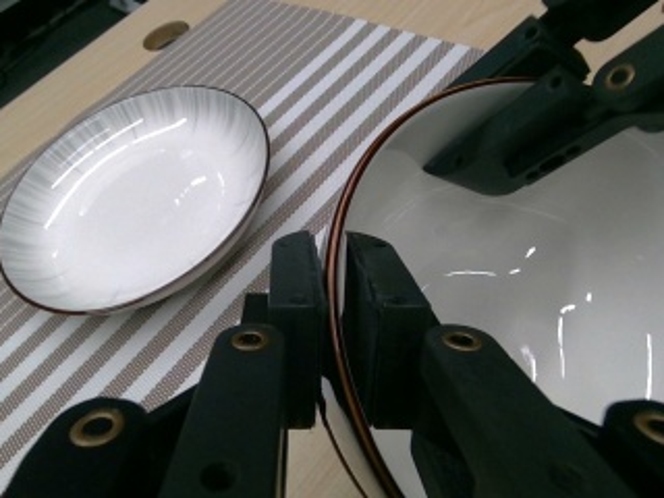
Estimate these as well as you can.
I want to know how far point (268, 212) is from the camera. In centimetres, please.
27.9
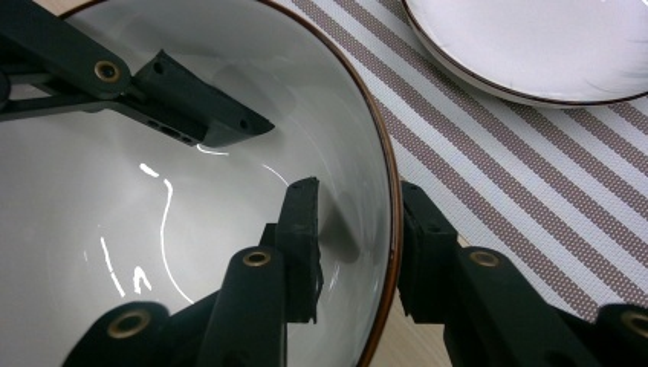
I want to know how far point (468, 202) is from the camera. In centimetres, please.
19.0
